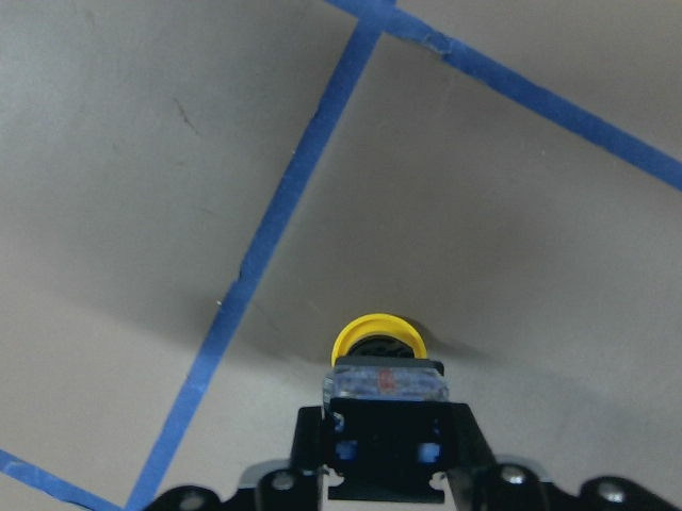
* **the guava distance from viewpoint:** no guava visible
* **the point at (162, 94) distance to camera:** 204mm
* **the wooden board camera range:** not in the image
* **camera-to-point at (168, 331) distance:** 213mm
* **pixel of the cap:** (376, 338)
